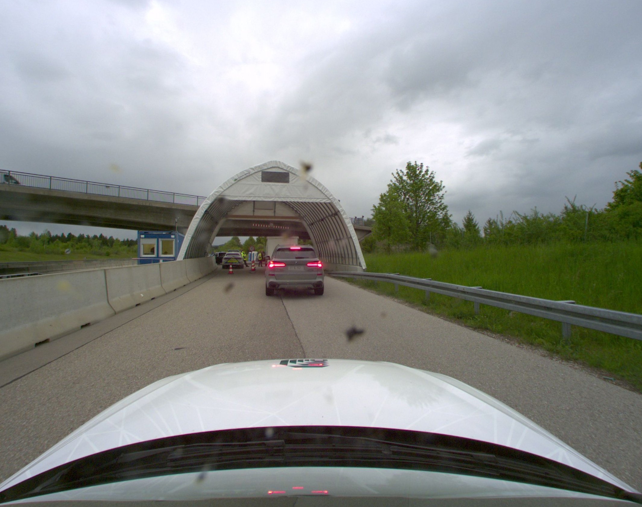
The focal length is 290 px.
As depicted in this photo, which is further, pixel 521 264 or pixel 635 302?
pixel 521 264

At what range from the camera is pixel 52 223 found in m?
31.9

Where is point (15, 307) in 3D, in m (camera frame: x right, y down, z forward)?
(-4.91, 0.85, 4.36)

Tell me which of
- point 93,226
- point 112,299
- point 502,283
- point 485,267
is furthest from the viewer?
point 93,226

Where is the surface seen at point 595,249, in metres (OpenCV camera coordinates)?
(6.64, -0.10, 7.66)

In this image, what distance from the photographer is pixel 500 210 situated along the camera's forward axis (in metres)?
21.7

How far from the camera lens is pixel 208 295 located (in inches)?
394

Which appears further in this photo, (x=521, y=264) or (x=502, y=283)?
(x=521, y=264)

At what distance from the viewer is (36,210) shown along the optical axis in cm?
2416

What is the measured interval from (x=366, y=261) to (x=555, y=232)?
9.92m

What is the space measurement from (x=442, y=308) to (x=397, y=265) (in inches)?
254

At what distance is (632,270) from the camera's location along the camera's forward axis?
6800 millimetres

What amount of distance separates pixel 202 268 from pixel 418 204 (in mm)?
25258

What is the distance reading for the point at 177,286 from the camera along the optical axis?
11761mm

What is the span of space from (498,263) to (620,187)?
1161 centimetres

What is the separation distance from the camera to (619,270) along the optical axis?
6.56m

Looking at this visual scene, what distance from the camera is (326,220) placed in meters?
21.8

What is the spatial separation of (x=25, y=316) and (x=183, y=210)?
92.2 ft

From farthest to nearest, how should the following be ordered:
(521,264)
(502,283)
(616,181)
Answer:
(616,181) → (521,264) → (502,283)

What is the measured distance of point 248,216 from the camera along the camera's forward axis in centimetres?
2585

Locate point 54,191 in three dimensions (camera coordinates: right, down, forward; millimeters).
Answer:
(-22700, -5230, 23191)

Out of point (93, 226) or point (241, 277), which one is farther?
point (93, 226)

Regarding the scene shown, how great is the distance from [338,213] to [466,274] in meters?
10.0
